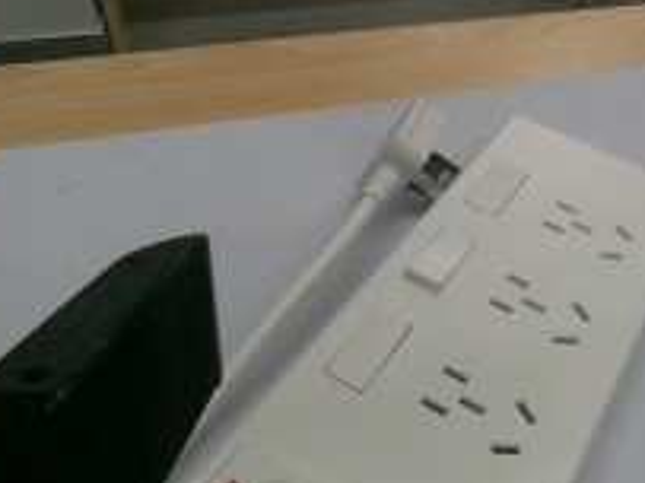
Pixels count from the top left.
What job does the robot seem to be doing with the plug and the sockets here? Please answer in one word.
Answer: Plugging
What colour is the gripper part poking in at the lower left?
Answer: Very dark, almost black
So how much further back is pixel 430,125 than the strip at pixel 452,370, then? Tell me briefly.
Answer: Relative to the strip at pixel 452,370, pixel 430,125 is further back by 6.8 cm.
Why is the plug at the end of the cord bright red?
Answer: The plug isn't red; it's white.
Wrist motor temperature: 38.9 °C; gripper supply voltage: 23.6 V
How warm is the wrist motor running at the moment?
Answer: The wrist motor is at 38.9 °C.
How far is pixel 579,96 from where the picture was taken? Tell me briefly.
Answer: The z-distance from the camera to pixel 579,96 is 34.3 cm.
